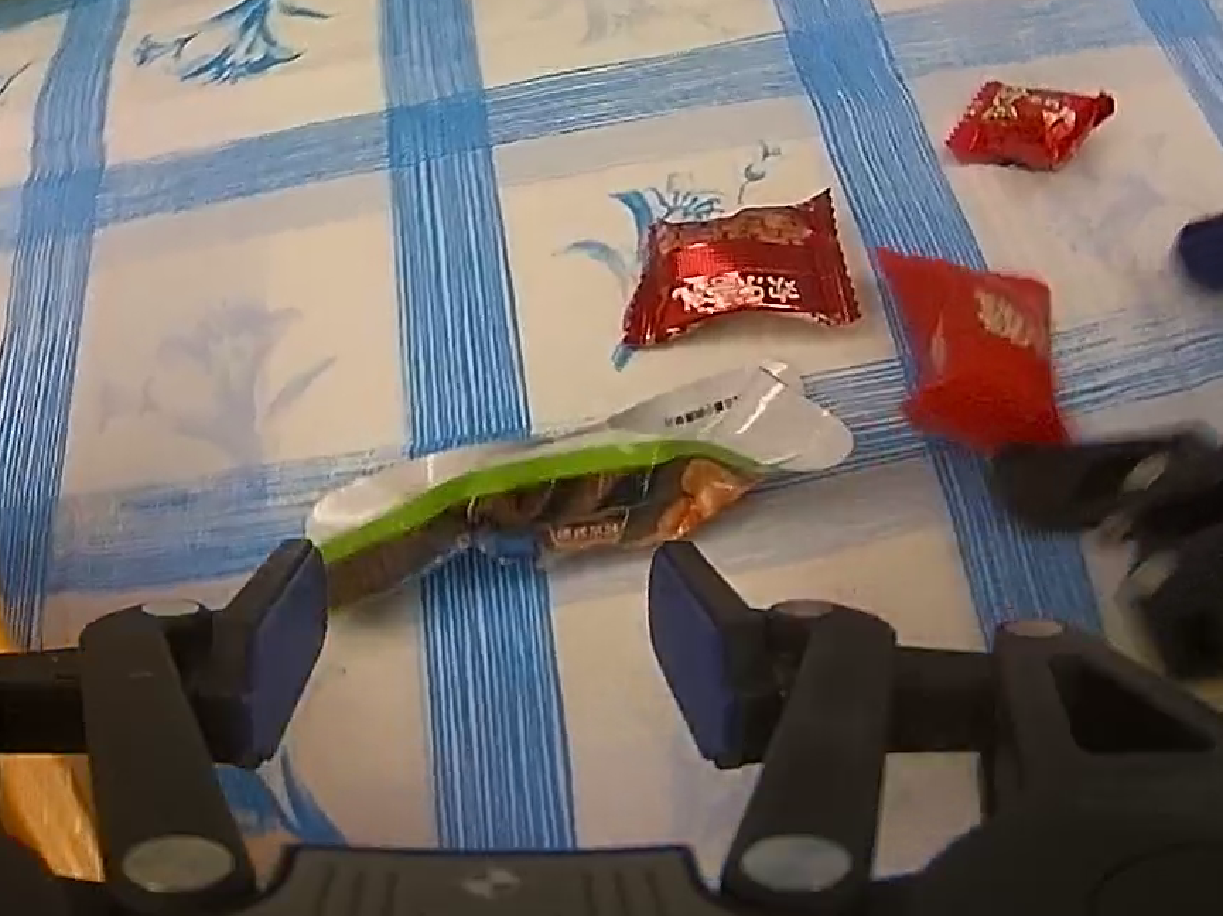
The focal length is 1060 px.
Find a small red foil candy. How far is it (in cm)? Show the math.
Pixel: (755, 256)
Edge pixels: (633, 294), (843, 256)
Size in pixels = √((843 - 633)² + (294 - 256)²) = 213 px
Actual size ≈ 5.1 cm
Depth = focal length · actual size / size in pixels = 1060 · 5.1 / 213 = 25.4 cm
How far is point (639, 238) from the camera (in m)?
0.26
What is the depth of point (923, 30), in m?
0.28
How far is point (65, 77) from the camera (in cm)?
33.8
